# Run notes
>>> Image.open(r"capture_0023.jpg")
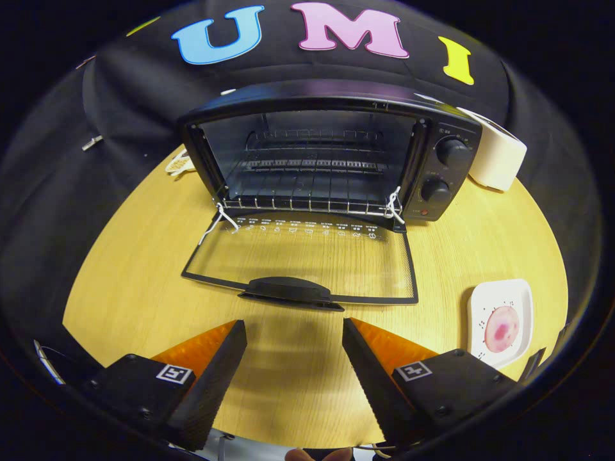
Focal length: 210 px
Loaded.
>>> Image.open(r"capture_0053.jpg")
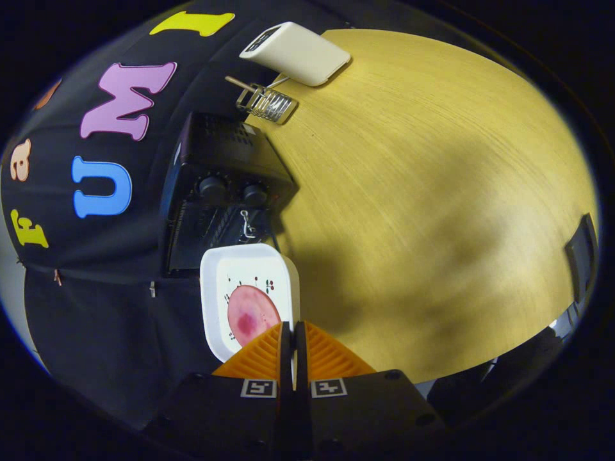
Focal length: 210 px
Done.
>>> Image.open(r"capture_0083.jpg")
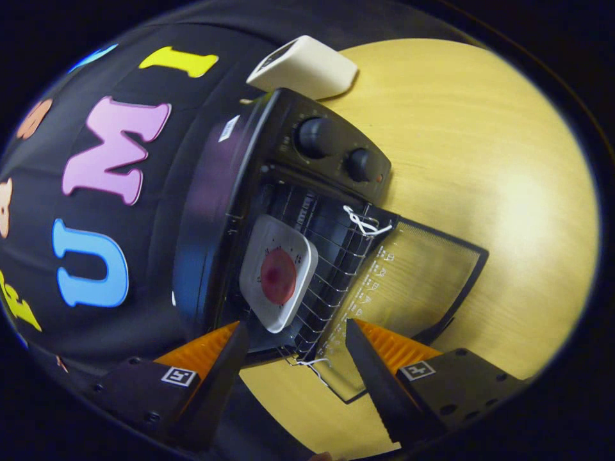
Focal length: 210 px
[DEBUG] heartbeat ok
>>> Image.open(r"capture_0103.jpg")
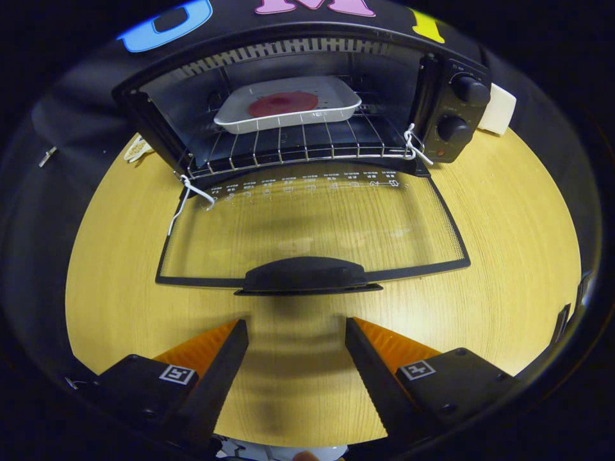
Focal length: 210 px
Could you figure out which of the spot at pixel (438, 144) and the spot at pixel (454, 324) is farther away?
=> The spot at pixel (438, 144).
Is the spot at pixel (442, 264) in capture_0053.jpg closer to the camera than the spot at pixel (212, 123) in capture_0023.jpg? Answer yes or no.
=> Yes.
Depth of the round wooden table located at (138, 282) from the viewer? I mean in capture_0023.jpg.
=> 25.4 centimetres.
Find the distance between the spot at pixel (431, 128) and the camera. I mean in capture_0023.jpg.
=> 15.9 centimetres.
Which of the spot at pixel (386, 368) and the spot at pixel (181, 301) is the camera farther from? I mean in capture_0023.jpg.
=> The spot at pixel (181, 301).
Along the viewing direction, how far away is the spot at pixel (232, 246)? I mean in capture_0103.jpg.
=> 20.4 centimetres.
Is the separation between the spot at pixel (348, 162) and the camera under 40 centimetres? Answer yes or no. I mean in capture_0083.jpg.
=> Yes.
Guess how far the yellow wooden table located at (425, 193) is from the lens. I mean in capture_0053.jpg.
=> 19.8 centimetres.
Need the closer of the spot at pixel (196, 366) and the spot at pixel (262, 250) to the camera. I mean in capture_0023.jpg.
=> The spot at pixel (196, 366).
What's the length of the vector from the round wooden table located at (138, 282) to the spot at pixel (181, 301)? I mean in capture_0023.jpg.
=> 11.3 centimetres.
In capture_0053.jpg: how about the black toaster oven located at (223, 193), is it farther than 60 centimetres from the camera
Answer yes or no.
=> No.
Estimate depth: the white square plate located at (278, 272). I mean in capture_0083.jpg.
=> 26.2 centimetres.
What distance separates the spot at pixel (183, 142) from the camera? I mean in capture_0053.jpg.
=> 23.3 centimetres.
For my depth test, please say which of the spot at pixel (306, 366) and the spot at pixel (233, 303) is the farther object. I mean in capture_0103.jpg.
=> The spot at pixel (233, 303).
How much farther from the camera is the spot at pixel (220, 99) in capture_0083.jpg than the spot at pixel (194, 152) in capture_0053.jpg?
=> 31.4 centimetres.
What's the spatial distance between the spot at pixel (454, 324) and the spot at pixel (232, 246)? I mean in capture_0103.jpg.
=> 24.5 centimetres.
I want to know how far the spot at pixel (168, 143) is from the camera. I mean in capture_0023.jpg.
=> 63.5 centimetres.
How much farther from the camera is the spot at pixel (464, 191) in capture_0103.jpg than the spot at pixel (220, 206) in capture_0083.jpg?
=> 7.5 centimetres.
